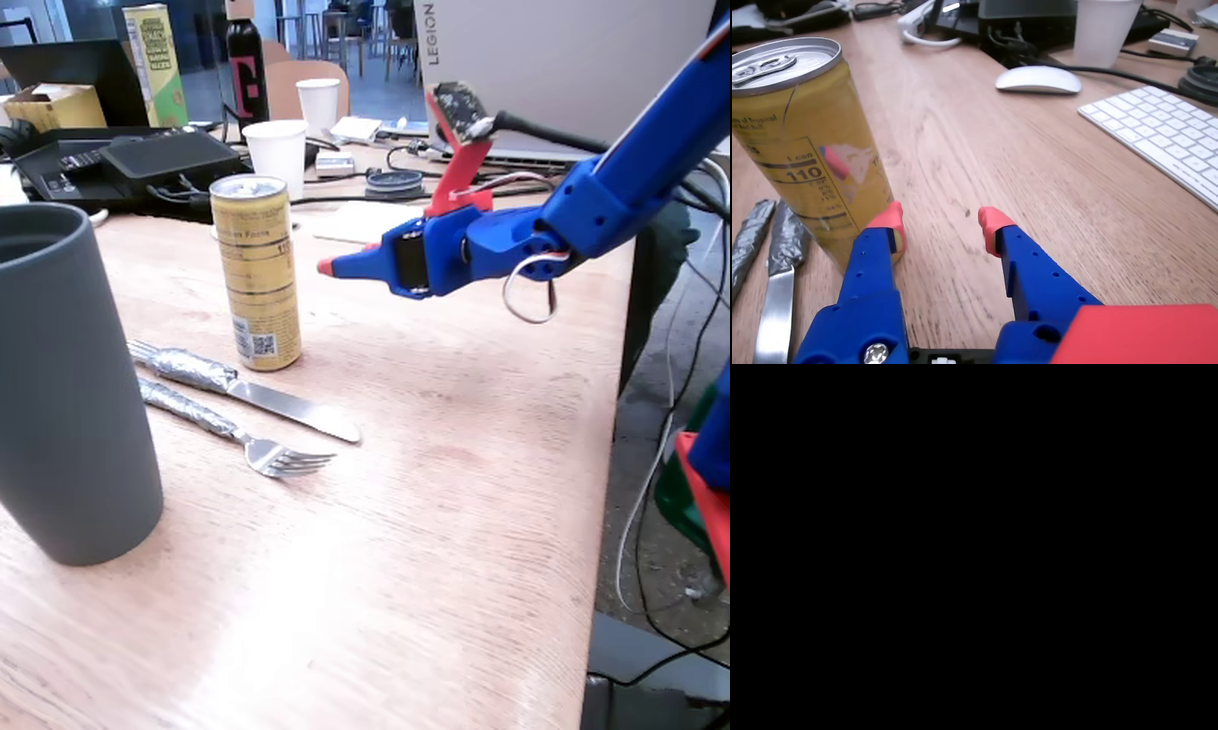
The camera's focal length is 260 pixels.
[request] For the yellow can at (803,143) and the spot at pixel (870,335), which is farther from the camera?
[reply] The yellow can at (803,143)
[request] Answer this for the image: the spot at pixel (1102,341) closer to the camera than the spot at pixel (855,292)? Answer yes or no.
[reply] Yes
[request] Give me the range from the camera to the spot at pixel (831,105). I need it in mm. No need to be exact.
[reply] 124 millimeters
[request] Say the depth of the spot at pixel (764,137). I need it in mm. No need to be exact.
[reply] 119 millimeters
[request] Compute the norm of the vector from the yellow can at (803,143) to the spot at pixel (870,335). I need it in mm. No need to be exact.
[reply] 98 millimeters
